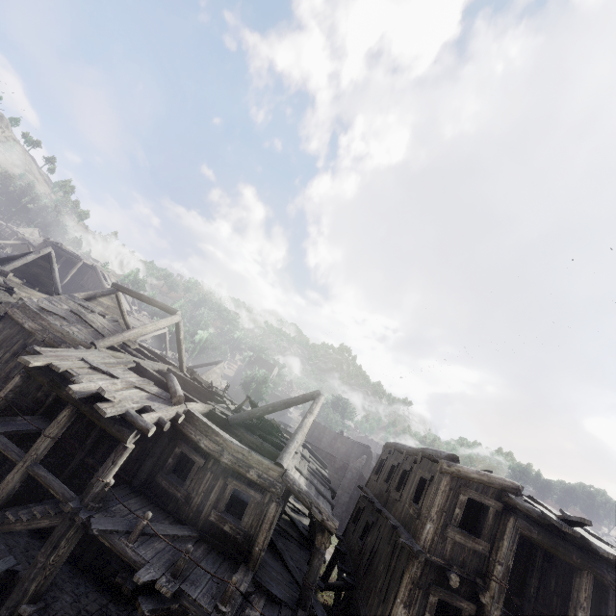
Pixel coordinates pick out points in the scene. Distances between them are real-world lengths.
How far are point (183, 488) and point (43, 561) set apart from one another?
12.4 ft

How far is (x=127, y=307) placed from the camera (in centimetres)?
4431

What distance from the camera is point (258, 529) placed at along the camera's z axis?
10.3 metres

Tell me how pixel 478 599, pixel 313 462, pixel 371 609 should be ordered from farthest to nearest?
pixel 313 462
pixel 371 609
pixel 478 599

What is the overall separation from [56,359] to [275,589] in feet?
34.2

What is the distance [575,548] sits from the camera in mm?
9164

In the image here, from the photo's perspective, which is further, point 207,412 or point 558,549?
point 207,412

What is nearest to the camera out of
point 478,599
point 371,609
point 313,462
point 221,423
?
point 478,599

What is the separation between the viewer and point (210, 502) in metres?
10.7

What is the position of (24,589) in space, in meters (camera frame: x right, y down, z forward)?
(-7.46, 7.41, 8.11)

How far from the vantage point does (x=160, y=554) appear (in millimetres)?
8656

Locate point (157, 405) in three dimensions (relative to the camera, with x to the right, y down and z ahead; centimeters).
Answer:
(-525, 341, 1074)

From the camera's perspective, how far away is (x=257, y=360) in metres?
58.4

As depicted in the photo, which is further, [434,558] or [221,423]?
[221,423]

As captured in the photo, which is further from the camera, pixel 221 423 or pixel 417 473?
pixel 221 423

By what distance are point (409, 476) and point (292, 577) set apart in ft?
18.8

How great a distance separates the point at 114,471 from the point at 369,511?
11.8 meters

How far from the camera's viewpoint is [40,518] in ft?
28.6

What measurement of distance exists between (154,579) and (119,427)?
411cm

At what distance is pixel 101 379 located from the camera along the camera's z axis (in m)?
10.4

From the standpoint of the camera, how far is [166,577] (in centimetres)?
809

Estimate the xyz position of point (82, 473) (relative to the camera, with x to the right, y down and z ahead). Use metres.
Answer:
(-8.15, 5.96, 11.12)

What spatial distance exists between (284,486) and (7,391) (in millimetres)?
9703
